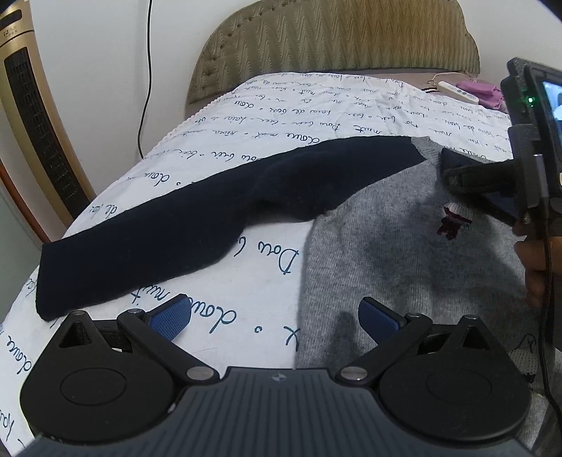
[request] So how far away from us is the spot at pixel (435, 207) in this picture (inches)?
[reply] About 9.2 inches.
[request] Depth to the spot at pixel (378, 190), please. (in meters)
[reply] About 0.252 meters.
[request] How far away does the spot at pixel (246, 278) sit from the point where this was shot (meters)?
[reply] About 0.196 meters.
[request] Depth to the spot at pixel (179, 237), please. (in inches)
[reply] About 8.7 inches.
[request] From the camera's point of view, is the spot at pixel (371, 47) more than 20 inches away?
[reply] Yes.
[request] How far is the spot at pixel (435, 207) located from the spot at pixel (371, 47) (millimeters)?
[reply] About 1043 millimeters.
